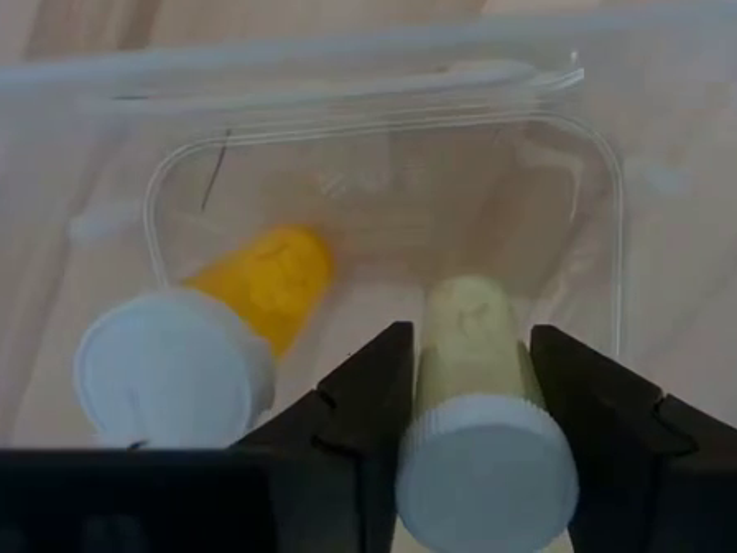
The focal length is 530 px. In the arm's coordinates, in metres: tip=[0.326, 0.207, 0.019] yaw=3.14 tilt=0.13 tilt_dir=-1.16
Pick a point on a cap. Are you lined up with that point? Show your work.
Cap: at (487, 474)
Going straight down, the gripper lands at: (482, 354)
Error right in the picture ≈ -0.001 m
Error up in the picture ≈ -0.003 m
Picture right, in the arm's axes = (cos(yaw), sin(yaw)) = (cos(3.14), sin(3.14)) = (-1.000, 0.002)
Picture up, in the arm's axes = (-sin(yaw), cos(yaw)) = (-0.002, -1.000)
Move = error right × picture right + error up × picture up = -0.001 × (-1.000, 0.002) + (-0.003) × (-0.002, -1.000) = (0.001, 0.003) m
Target = tip + move = (0.326, 0.207) + (0.001, 0.003) = (0.327, 0.210) m
Distance to move = √(0.001² + 0.003²) = 0.003 m
Lined up (within 0.02 m)? 0.003 < 0.02, so yes
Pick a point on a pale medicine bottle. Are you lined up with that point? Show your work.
Pale medicine bottle: at (472, 331)
Going straight down, the gripper lands at: (482, 354)
Error right in the picture ≈ -0.002 m
Error up in the picture ≈ 0.007 m
Picture right, in the arm's axes = (cos(yaw), sin(yaw)) = (cos(3.14), sin(3.14)) = (-1.000, 0.002)
Picture up, in the arm's axes = (-sin(yaw), cos(yaw)) = (-0.002, -1.000)
Move = error right × picture right + error up × picture up = -0.002 × (-1.000, 0.002) + 0.007 × (-0.002, -1.000) = (0.002, -0.007) m
Target = tip + move = (0.326, 0.207) + (0.002, -0.007) = (0.328, 0.200) m
Distance to move = √(0.002² + (-0.007)²) = 0.007 m
Lined up (within 0.02 m)? 0.007 < 0.02, so yes
